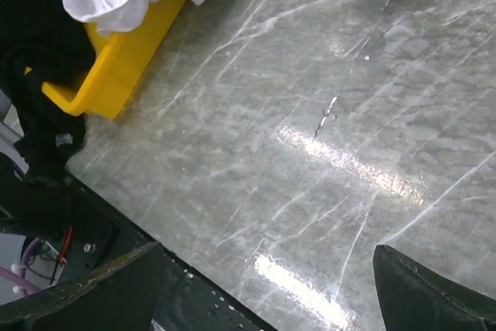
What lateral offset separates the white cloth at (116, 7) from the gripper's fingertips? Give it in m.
0.154 left

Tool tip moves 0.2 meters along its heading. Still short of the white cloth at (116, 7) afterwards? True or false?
true

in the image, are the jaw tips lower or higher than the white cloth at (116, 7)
lower

